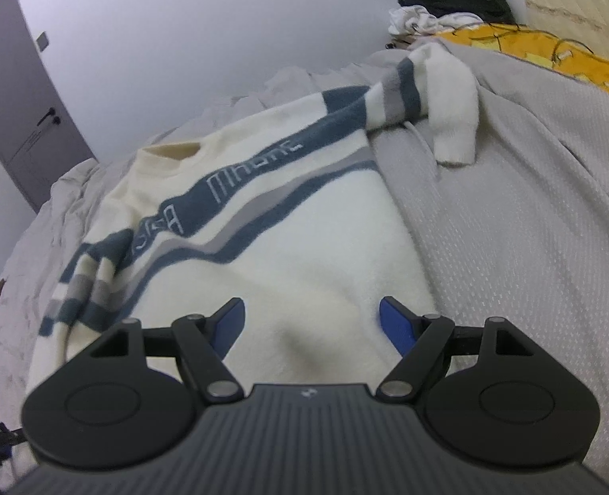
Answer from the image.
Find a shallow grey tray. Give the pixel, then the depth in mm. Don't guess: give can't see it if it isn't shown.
can't see it
dist the point at x=421, y=330 to the point at x=182, y=263? Use a full sentence.
The estimated distance from the point at x=182, y=263 to the point at x=421, y=330 is 255 mm.
Give the pixel coordinates of the cream sweater. Don't guess: give can't see it if it isn't shown.
x=306, y=241
At which pixel can you see the grey bed cover, and how far away, in mm? Don't guess: give can't see it if it isn't shown.
x=525, y=225, 200 mm
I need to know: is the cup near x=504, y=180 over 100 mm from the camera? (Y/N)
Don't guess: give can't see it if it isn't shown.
can't see it
